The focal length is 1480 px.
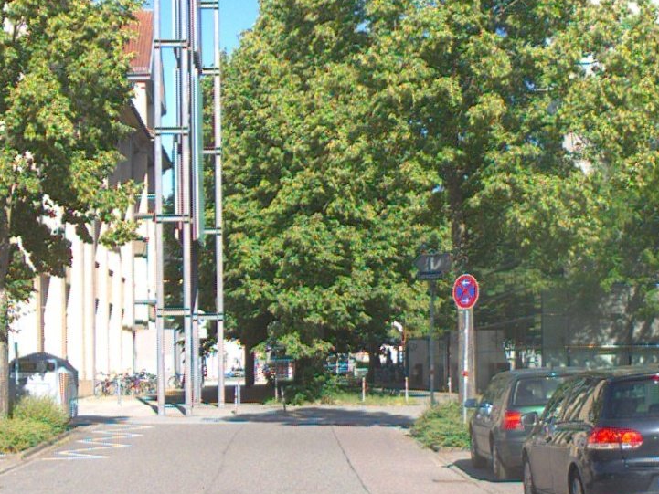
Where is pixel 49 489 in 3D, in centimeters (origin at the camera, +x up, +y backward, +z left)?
(-310, -1961, 375)

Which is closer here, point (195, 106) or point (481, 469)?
point (481, 469)

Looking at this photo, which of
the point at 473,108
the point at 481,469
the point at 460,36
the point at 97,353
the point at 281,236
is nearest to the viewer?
the point at 481,469

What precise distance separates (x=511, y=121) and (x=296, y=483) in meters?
10.5

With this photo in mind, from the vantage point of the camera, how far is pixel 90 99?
28.9m

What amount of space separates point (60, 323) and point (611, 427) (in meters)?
47.3

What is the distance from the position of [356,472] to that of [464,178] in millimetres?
9092

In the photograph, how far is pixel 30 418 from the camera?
29519mm

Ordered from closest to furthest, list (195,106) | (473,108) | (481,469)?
(481,469), (473,108), (195,106)

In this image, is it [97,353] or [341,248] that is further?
[97,353]

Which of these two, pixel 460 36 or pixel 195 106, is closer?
pixel 460 36

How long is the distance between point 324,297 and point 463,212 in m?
20.6

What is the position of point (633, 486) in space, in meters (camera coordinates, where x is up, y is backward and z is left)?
(-1.97, -12.67, -2.63)

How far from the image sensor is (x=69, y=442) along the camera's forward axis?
97.6 feet

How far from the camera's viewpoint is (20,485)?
67.6 feet

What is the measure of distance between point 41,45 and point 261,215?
2351 centimetres

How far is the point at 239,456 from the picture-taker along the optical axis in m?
25.1

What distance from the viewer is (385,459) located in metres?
24.0

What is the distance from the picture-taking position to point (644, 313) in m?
47.7

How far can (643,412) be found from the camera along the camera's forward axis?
1280cm

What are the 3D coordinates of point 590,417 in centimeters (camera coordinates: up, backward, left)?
(-145, -1313, -233)

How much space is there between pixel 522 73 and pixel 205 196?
2688 centimetres

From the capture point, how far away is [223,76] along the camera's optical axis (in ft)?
186
